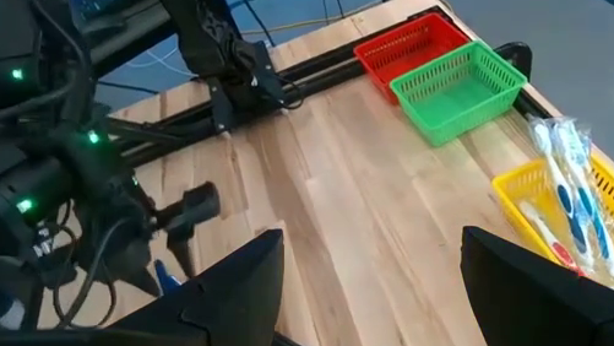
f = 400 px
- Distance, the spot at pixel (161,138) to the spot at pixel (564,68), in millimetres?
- 1723mm.
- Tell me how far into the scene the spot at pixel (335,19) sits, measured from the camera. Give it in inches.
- 93.2in.
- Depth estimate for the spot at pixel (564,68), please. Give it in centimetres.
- 164.0cm.
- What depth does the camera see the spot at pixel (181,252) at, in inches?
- 17.3in.
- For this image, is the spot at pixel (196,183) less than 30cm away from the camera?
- No.
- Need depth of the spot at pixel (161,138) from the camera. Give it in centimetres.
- 67.4cm.
